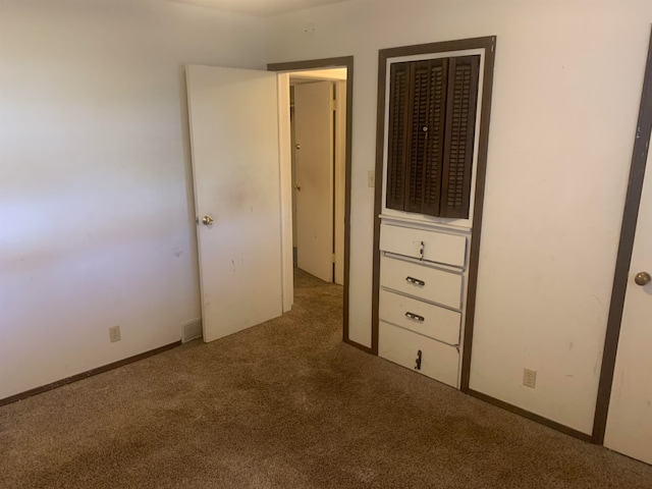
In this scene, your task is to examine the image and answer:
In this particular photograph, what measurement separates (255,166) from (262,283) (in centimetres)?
93

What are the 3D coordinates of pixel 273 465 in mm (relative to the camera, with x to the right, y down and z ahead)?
(-251, 1055, 2232)

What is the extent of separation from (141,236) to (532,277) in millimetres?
2422

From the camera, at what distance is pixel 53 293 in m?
2.80

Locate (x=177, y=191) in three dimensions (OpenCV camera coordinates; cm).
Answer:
(-103, -37, 325)

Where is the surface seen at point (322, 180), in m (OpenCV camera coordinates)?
(-0.03, -0.62, 4.55)

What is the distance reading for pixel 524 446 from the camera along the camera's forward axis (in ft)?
7.75

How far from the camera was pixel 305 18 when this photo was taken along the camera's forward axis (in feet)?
10.6

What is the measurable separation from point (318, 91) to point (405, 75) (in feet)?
5.86

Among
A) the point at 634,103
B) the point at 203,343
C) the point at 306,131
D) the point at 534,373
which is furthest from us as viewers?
the point at 306,131

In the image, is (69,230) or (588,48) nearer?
(588,48)

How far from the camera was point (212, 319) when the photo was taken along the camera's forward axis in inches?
136

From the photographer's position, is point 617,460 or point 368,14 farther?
point 368,14

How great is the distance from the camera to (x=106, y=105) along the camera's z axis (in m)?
2.83

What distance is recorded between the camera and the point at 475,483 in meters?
2.12

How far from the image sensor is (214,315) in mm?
3469

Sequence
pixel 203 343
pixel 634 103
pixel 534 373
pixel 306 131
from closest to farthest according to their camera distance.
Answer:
pixel 634 103, pixel 534 373, pixel 203 343, pixel 306 131

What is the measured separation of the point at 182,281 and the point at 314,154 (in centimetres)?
189

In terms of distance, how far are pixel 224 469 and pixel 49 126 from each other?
2074 mm

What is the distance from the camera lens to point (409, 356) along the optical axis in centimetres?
310

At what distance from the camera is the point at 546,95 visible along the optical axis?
2.26 m

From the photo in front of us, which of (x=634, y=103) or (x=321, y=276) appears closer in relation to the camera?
(x=634, y=103)

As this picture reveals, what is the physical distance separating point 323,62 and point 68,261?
6.78ft
